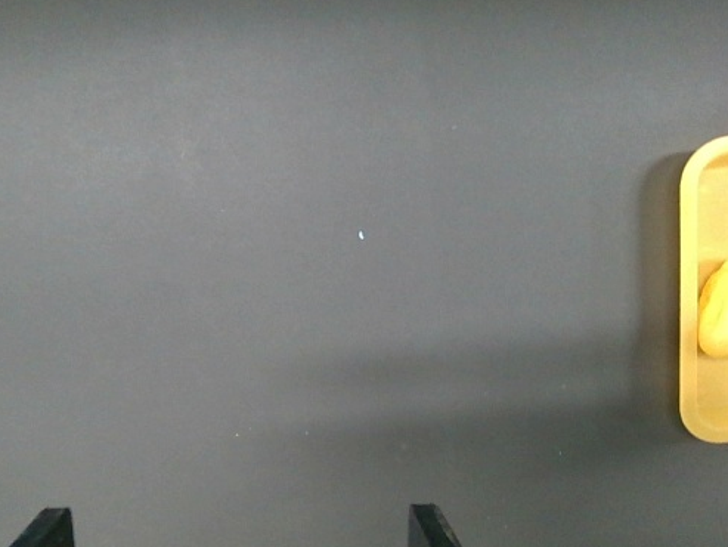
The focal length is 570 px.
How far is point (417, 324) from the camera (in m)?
0.52
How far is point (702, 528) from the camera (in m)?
0.54
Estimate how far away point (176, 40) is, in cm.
48.7
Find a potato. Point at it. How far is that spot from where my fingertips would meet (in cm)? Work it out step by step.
Where the fingertips would meet: pixel (243, 543), depth ≈ 16.4 cm
Potato: pixel (725, 306), depth ≈ 47.4 cm
Forward = object depth − fingertip depth = 47.4 − 16.4 = 31.0 cm
Right of the fingertips ≈ 38.4 cm
Down from the fingertips ≈ -7.9 cm
Distance = √(forward² + right² + down²) = √(31.0² + 38.4² + (-7.9)²) = 50.0 cm
